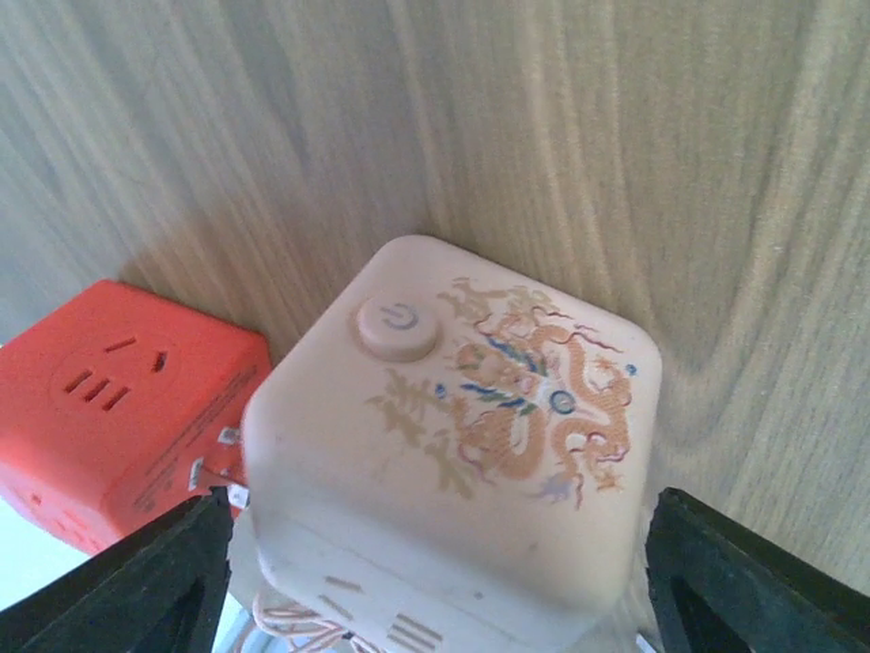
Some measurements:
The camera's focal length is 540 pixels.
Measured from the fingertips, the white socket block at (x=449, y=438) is 2.9 centimeters away.
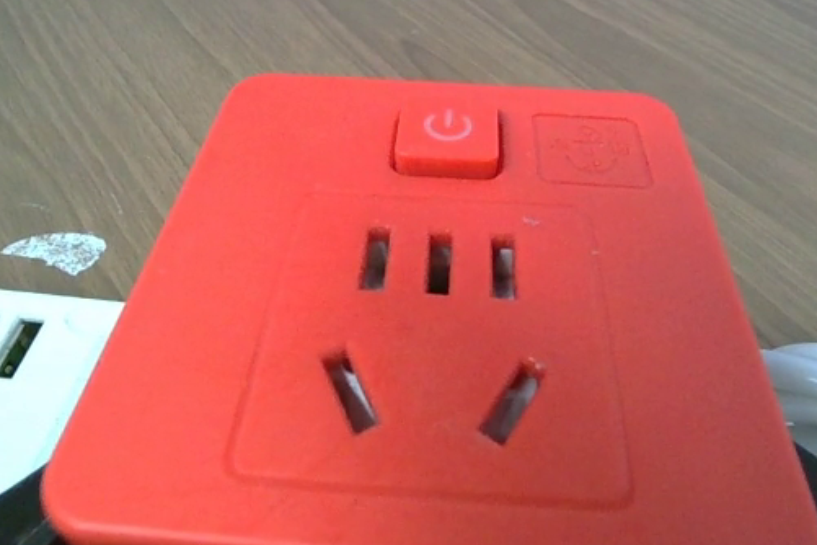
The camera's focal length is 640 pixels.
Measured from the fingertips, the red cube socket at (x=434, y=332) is 4.2 centimeters away.
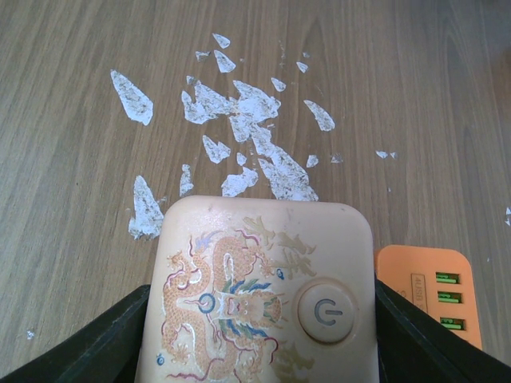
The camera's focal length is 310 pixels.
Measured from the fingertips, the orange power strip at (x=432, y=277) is 10.8 centimeters away.
